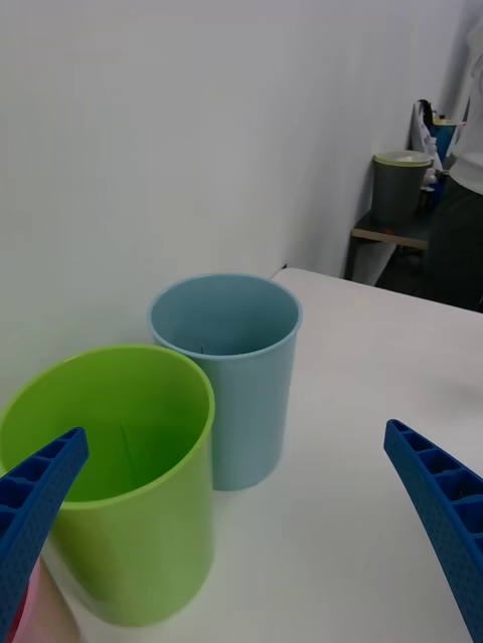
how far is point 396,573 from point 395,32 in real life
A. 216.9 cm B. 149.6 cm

B

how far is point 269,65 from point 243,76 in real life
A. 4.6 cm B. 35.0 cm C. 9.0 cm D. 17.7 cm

C

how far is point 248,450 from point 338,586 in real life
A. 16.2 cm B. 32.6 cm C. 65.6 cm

A

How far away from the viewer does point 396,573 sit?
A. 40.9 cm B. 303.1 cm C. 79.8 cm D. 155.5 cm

A

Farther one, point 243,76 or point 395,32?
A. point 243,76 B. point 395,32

B

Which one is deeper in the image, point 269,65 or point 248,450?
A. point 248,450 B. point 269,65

B

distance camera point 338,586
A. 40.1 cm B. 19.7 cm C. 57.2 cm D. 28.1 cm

A

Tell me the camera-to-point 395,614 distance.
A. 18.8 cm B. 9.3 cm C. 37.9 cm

C

